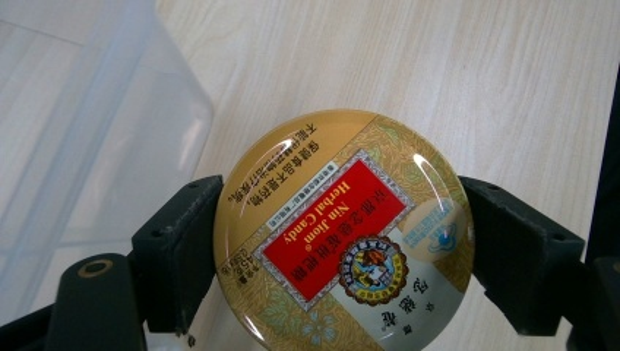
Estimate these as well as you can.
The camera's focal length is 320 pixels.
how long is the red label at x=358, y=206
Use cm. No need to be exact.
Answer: It comes to about 3 cm.
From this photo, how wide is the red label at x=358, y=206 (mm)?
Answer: Somewhere near 13 mm.
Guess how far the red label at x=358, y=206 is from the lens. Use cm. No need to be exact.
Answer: About 8 cm.
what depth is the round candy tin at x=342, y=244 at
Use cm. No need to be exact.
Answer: I'd say 8 cm.
